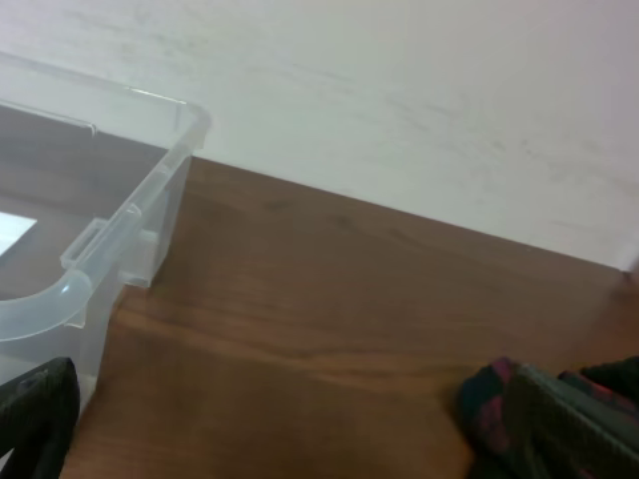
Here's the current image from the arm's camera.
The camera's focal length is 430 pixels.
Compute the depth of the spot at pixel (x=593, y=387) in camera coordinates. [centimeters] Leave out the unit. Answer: 35.4
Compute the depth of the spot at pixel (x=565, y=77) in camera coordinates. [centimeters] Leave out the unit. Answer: 56.4
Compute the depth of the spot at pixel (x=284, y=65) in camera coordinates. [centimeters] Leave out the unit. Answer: 53.5
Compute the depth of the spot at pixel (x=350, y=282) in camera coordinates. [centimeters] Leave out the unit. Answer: 45.0
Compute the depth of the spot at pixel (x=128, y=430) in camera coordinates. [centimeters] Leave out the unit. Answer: 24.8
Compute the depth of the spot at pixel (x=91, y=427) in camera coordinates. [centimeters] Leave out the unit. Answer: 24.1
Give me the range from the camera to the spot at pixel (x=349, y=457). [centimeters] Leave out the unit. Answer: 28.1
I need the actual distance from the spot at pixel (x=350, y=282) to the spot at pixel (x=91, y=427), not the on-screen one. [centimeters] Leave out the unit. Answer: 27.3
